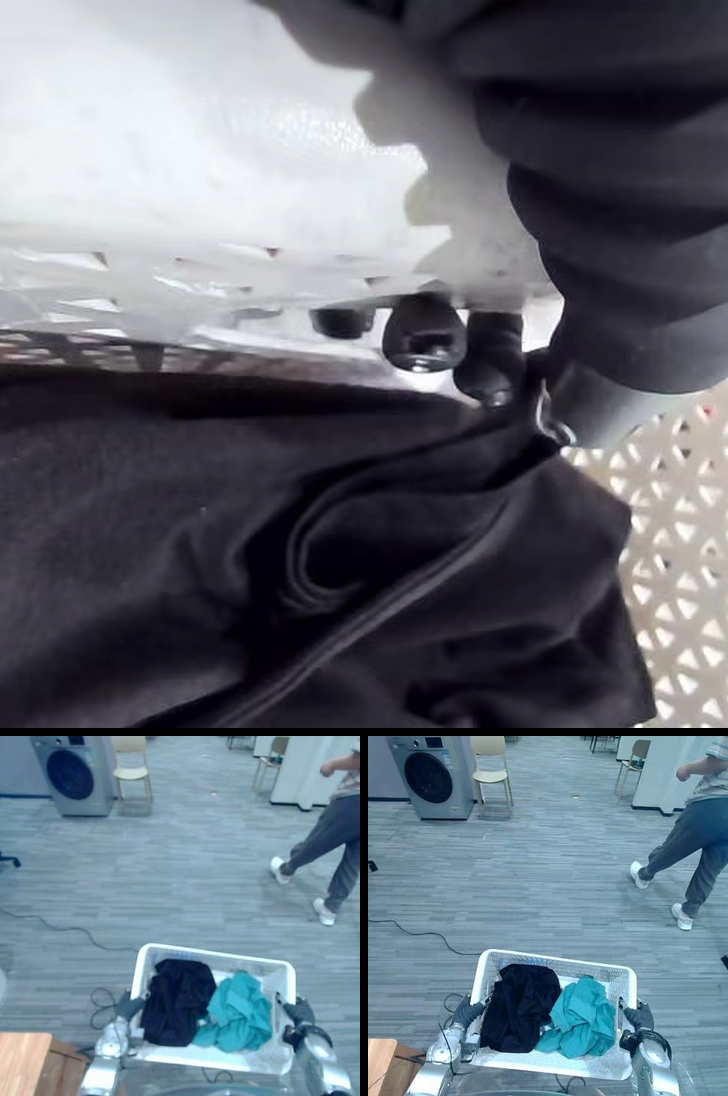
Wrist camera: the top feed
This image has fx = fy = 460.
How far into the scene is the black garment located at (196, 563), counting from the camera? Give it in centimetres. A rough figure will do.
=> It's 12 centimetres away.
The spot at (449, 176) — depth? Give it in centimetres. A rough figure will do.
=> Somewhere near 8 centimetres.
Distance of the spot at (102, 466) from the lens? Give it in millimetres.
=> Depth: 116 millimetres.
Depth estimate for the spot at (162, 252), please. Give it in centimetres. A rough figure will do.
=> It's 10 centimetres away.
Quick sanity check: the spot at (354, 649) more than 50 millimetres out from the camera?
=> yes
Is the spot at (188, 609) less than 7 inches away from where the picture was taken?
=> yes
